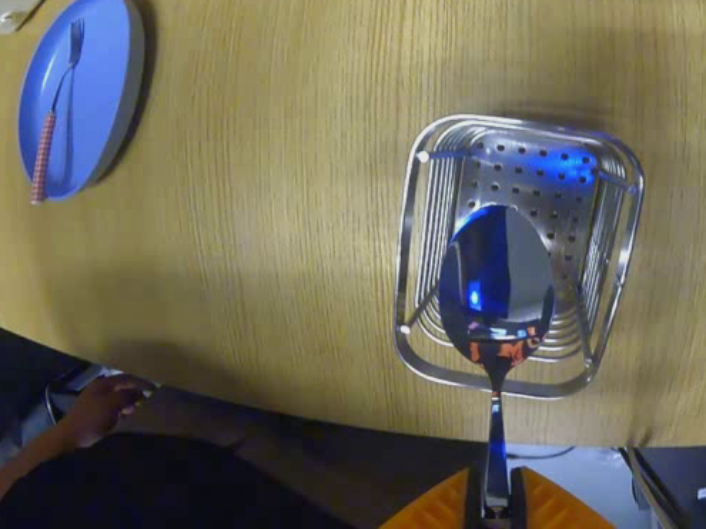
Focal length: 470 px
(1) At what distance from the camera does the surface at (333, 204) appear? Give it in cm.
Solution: ~27.6 centimetres
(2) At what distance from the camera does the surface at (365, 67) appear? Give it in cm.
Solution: ~24.5 centimetres
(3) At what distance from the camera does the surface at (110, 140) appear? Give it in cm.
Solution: ~30.9 centimetres
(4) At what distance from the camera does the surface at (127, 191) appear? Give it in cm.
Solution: ~35.2 centimetres
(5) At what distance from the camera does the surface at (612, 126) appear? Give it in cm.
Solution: ~20.1 centimetres
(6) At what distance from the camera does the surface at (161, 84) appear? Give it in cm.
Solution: ~31.0 centimetres
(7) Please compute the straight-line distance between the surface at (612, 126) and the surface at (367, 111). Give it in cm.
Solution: ~13.3 centimetres
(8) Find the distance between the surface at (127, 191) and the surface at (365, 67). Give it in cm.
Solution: ~22.7 centimetres
